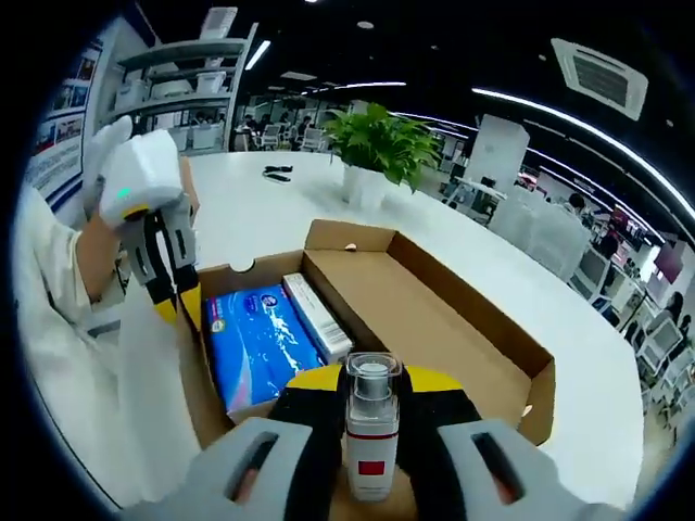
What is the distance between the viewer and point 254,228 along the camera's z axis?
1.521ft

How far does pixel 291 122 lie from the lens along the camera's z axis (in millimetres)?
4671

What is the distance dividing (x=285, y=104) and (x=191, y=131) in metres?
3.880

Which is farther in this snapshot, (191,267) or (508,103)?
(508,103)

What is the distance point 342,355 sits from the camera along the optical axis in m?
0.203

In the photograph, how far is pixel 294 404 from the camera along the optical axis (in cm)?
6.9

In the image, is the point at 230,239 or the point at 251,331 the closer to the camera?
the point at 251,331

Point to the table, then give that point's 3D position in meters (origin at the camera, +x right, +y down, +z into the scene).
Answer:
(272, 206), at (-0.258, -0.159, 0.581)

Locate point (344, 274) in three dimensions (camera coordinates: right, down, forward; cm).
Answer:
(-2.4, 1.1, 25.9)

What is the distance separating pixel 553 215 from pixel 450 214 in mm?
515

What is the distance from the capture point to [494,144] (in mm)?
4050

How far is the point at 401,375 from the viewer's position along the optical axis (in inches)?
4.08

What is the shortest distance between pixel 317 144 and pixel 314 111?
3.225ft

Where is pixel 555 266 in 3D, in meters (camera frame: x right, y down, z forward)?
(0.826, 0.009, 0.745)

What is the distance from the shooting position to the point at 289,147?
474.6 cm

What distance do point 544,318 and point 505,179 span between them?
4.997 m

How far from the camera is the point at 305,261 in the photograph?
268mm

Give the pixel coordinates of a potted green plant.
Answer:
(380, 147)

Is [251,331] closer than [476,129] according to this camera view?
Yes

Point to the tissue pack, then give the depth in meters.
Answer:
(261, 353), 0.177 meters

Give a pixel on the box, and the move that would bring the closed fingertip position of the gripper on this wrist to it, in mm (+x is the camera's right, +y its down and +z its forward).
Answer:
(467, 304), offset (125, -2, 155)

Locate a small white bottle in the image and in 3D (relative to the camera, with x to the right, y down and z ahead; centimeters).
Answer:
[370, 446], at (0.3, 9.4, 9.0)
